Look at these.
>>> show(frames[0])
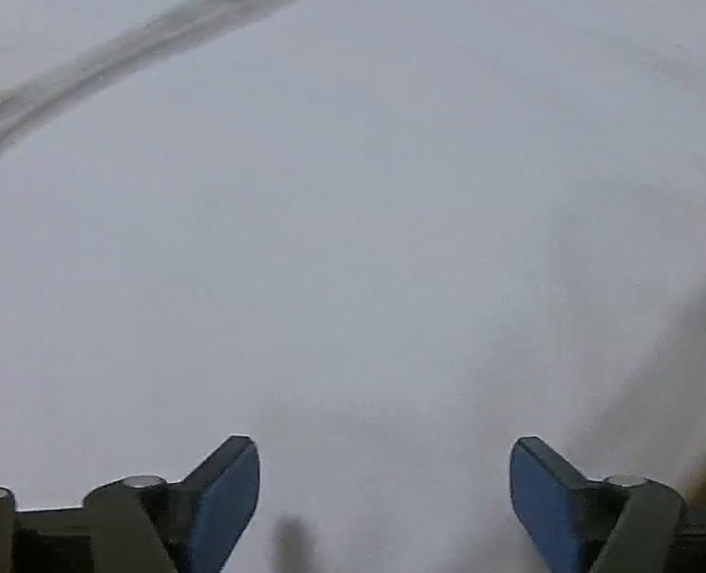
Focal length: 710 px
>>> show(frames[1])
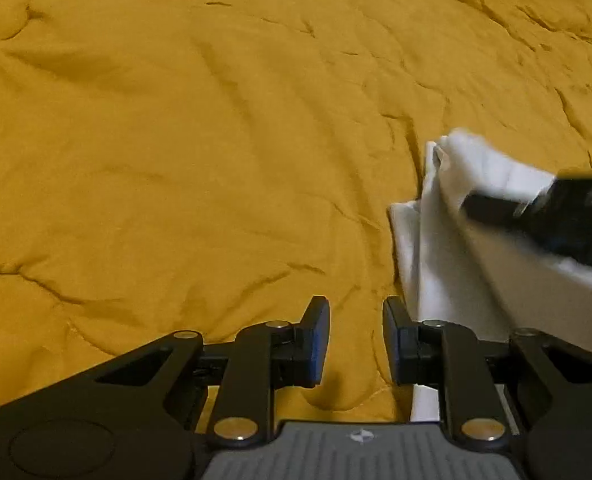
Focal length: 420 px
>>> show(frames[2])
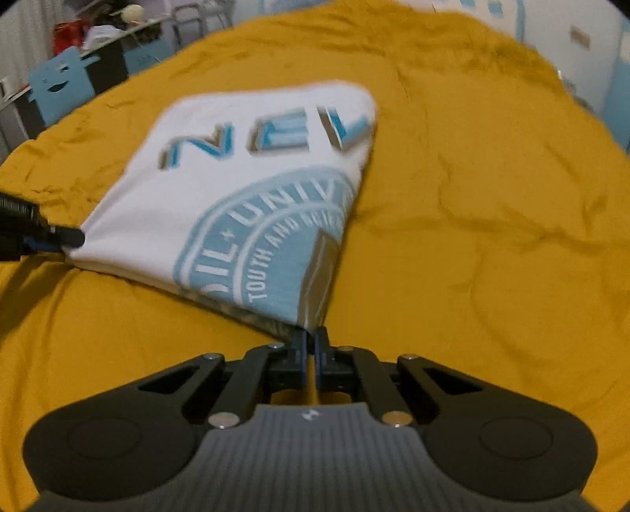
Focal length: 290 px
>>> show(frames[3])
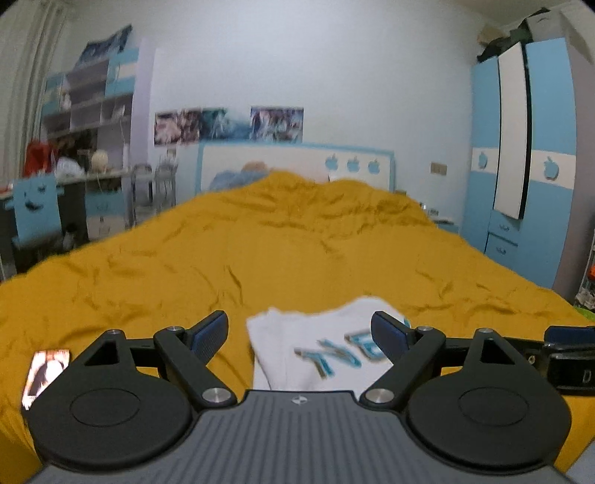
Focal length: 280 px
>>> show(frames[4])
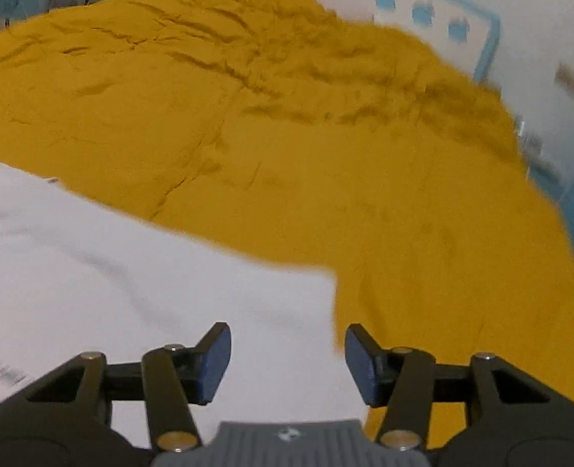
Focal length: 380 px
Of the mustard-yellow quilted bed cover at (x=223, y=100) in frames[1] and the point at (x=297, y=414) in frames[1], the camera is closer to the point at (x=297, y=414) in frames[1].
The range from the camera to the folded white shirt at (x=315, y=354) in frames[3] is 34.4 cm.
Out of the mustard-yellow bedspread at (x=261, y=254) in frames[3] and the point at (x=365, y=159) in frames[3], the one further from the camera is the point at (x=365, y=159) in frames[3].
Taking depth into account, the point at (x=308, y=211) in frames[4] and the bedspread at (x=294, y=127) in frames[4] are 24.4 cm apart.
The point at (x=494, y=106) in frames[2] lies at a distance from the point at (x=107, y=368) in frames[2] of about 63.9 cm.
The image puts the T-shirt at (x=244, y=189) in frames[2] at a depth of 18.3 cm.
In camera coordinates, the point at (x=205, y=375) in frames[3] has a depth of 6.9 cm.
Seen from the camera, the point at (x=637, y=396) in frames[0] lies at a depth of 19.3 cm.
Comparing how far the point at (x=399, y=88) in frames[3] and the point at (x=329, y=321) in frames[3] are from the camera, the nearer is the point at (x=329, y=321) in frames[3].
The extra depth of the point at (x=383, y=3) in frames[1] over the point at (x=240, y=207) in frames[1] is 28.3 cm.
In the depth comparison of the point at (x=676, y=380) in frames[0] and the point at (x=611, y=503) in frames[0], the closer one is the point at (x=611, y=503) in frames[0].
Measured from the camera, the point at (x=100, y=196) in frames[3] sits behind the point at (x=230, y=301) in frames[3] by 120.5 cm.
